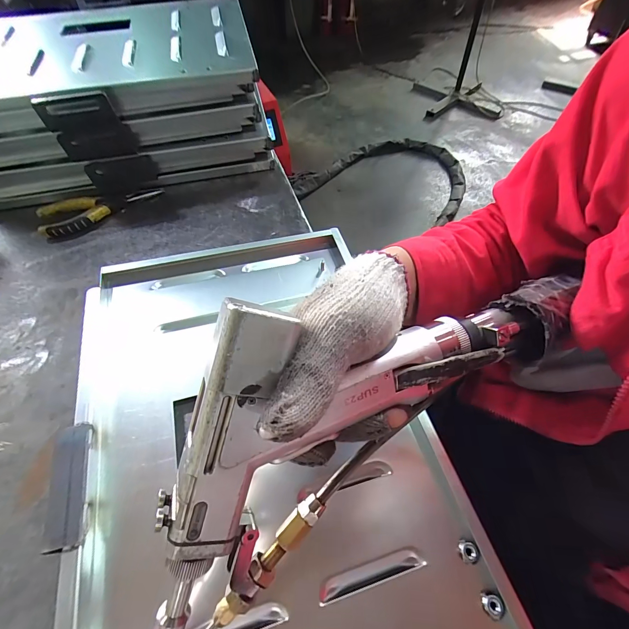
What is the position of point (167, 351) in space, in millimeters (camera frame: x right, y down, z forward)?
(-142, 36, 312)

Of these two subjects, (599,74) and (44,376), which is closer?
(599,74)

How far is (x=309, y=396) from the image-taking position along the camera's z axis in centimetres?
15.2

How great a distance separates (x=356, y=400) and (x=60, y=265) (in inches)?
16.17

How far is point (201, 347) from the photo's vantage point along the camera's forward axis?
319 mm

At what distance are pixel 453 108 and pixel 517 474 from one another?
2.486 metres

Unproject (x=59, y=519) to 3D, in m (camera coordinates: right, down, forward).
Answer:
(-0.172, 0.138, 0.218)

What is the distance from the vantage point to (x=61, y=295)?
0.370 metres

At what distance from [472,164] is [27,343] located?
2.144 metres

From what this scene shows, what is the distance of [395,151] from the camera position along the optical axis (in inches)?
75.86

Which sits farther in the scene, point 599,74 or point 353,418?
point 599,74

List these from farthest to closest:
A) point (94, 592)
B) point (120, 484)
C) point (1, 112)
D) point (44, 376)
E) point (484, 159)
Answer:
point (484, 159)
point (1, 112)
point (44, 376)
point (120, 484)
point (94, 592)

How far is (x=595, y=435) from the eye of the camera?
245 millimetres

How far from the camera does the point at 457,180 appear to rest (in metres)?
1.756

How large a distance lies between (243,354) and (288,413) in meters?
0.036

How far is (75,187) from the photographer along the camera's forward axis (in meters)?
0.446

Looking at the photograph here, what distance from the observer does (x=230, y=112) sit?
1.386 ft

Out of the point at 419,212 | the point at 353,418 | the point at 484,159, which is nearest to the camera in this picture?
the point at 353,418

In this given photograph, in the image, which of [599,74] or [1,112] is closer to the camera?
[599,74]

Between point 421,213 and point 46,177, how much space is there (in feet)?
5.044

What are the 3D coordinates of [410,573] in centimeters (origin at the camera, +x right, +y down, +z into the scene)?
(6.7, 18.0, 22.5)

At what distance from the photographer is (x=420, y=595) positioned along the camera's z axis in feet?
0.719

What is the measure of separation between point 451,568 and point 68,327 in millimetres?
411
